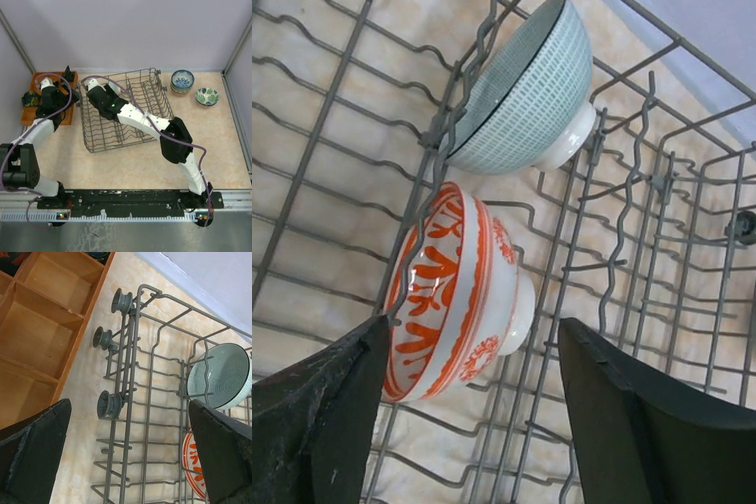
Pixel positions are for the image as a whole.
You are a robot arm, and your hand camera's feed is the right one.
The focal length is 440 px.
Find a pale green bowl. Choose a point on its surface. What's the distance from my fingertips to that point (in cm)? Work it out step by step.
Where the fingertips would meet: pixel (473, 318), depth ≈ 14.9 cm
Pale green bowl: pixel (523, 94), depth ≈ 20.5 cm
Ahead = object depth - fingertip depth = 20.5 - 14.9 = 5.6 cm
Right of the fingertips ≈ 2.2 cm
Down from the fingertips ≈ -9.7 cm
Straight-line distance = √(ahead² + right² + down²) = √(5.6² + 2.2² + (-9.7)²) = 11.4 cm
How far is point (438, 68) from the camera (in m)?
0.309
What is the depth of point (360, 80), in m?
0.284
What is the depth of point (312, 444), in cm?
7.8
